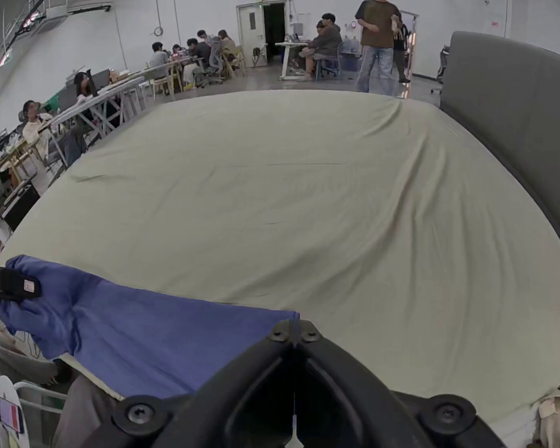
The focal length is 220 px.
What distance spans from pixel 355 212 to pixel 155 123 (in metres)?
1.078

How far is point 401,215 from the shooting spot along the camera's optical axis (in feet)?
1.303

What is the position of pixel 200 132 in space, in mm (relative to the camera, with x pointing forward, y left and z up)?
(774, 304, 349)

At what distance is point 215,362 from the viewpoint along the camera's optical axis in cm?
24.4

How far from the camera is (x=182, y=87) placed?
13.201ft

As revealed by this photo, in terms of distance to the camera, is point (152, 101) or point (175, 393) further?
point (152, 101)

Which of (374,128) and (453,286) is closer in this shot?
(453,286)

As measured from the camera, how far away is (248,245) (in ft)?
1.234

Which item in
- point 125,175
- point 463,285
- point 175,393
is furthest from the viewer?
point 125,175

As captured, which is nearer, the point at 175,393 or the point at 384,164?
the point at 175,393

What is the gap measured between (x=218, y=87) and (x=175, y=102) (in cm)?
323.2

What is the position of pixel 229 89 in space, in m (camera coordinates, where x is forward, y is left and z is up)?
(3.492, 0.932, 2.406)

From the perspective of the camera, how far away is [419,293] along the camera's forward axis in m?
0.283

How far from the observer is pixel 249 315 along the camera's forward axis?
0.944ft

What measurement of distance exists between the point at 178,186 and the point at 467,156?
2.992ft

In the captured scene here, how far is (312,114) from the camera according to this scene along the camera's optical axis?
0.817 m

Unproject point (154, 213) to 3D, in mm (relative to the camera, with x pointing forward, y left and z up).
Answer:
(458, 285, 24)

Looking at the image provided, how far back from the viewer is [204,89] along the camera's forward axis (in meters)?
3.873

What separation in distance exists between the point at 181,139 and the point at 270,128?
335mm

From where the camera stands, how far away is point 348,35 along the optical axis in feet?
14.706

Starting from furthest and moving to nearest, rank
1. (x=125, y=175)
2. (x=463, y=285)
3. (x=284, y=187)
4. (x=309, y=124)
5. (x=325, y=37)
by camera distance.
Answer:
(x=325, y=37), (x=309, y=124), (x=125, y=175), (x=284, y=187), (x=463, y=285)

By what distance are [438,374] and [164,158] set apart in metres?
0.840

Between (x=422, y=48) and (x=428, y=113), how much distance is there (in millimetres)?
6722
